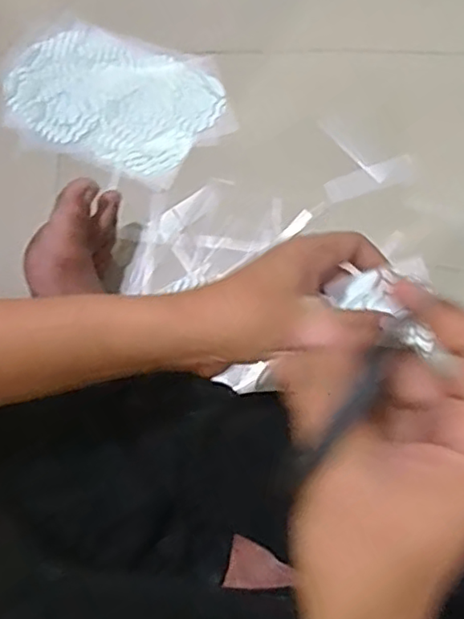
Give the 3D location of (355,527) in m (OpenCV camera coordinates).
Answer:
(0.045, 0.079, 0.227)

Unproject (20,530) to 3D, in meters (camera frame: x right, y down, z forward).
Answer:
(-0.147, 0.155, 0.479)

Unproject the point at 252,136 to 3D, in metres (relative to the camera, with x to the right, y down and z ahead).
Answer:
(0.022, -0.176, 0.638)

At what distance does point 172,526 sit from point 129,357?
0.19m

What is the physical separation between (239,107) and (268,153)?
0.197ft

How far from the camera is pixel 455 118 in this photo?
599 millimetres

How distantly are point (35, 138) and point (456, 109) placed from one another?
42.2cm

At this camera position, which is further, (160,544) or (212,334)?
(160,544)

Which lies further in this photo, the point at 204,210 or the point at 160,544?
the point at 204,210

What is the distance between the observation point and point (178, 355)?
366 mm

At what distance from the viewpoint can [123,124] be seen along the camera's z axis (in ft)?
2.13

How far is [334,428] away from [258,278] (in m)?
0.17

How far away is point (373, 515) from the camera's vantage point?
226 mm

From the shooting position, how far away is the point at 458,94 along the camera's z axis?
23.98 inches

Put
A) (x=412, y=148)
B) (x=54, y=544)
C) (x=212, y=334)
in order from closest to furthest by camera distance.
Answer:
(x=212, y=334), (x=54, y=544), (x=412, y=148)

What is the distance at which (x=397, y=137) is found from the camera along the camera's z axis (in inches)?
23.85

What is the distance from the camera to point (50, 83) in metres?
0.66

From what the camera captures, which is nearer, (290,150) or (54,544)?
(54,544)

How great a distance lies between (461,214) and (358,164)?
0.12m

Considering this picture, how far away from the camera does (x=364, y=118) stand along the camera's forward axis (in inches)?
24.30

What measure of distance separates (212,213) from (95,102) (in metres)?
0.17

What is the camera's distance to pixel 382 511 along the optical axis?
0.23m

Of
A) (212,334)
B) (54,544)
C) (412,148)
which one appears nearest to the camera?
(212,334)
